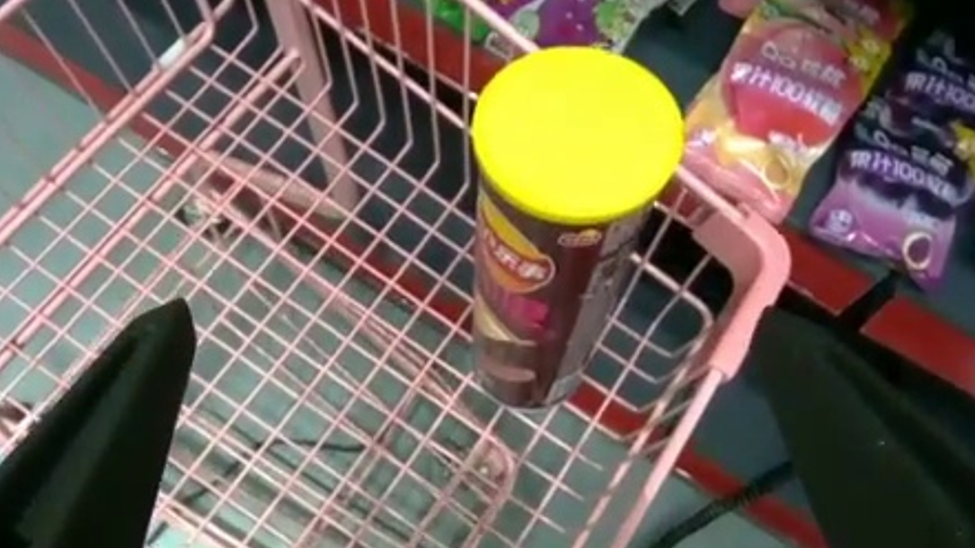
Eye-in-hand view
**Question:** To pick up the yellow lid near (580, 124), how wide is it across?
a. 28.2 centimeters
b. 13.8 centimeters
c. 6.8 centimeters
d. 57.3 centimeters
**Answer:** c.

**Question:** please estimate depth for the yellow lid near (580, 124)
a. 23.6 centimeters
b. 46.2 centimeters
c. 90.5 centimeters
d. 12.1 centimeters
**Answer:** a.

